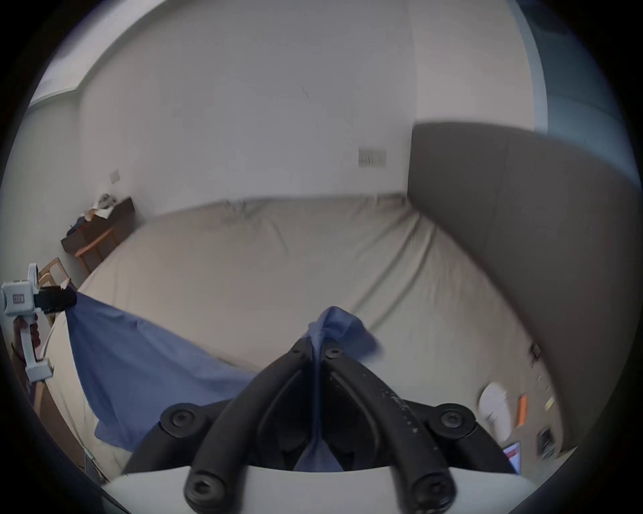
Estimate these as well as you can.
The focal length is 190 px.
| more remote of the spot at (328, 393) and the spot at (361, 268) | The spot at (361, 268). |
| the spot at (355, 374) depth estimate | 0.069 m. |
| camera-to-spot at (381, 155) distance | 1.037 m. |
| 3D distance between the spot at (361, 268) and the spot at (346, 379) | 0.514 m. |
